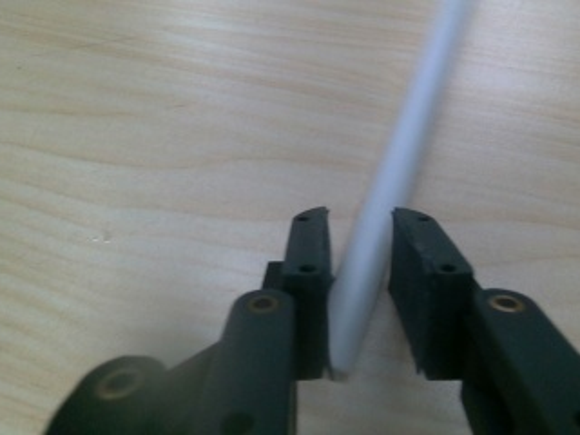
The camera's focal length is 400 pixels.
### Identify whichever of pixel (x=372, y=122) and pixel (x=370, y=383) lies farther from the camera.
Pixel (x=372, y=122), I'd say.

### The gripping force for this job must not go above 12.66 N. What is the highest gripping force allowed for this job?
The highest gripping force allowed is 12.66 N.

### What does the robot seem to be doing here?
It seems to be gripping, or about to grip, a thin pale rod lying on a wooden surface.

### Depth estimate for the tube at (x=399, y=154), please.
128 mm.

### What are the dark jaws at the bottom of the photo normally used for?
Gripping and holding objects

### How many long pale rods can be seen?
There is one long pale rod.

